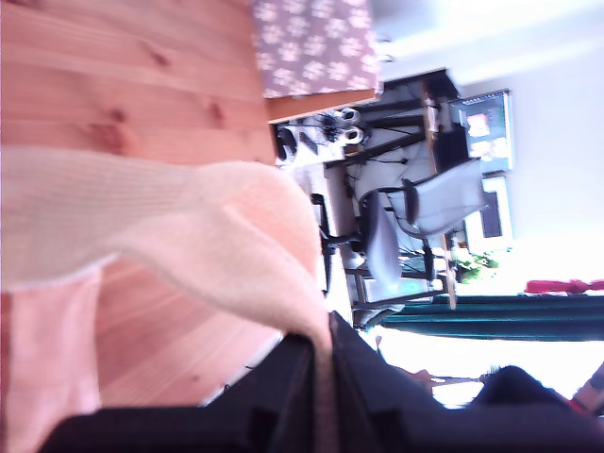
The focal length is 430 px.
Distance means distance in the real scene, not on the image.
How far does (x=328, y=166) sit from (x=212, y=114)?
264.5 cm

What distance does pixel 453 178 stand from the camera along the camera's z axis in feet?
6.937

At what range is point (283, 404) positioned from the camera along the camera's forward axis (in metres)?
0.081

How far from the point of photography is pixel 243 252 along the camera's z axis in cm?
12.9

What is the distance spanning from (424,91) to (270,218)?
2.557 meters

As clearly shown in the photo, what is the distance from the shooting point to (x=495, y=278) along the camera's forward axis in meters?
3.379

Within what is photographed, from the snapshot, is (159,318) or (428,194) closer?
(159,318)

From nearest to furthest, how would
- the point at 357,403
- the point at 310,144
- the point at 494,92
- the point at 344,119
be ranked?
the point at 357,403
the point at 310,144
the point at 344,119
the point at 494,92

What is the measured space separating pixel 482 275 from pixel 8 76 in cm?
350.4

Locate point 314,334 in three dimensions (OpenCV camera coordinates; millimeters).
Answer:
(2, 27, 111)

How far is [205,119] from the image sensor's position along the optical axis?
0.558 meters

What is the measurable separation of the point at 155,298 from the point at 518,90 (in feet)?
10.337

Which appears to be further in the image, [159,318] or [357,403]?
[159,318]

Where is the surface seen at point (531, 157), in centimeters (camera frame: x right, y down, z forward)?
(158.9, -53.2, 305.6)

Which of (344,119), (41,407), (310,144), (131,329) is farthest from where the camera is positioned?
(344,119)

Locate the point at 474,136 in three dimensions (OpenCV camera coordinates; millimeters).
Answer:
(1209, -697, 3127)

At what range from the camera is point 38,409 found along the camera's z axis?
0.990 ft

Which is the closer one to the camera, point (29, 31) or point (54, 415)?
point (54, 415)

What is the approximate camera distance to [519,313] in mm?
3177

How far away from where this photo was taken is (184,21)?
1.773 feet

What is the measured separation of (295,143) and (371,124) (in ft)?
5.556

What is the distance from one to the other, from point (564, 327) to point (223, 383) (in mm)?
3216

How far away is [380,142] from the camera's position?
3203mm
